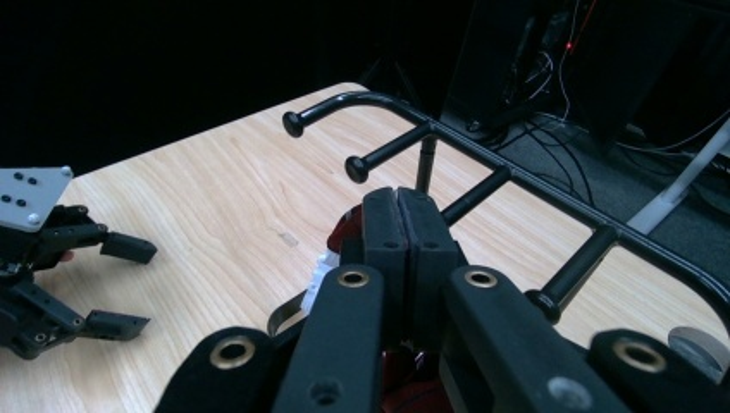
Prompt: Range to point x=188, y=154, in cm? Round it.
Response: 47 cm.

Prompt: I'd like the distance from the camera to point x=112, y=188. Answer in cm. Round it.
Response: 42 cm.

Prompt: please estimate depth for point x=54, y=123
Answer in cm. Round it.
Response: 93 cm.

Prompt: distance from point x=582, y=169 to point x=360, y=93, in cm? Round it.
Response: 164 cm.

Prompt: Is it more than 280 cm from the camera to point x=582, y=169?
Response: No.

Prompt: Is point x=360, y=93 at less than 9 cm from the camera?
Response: No.

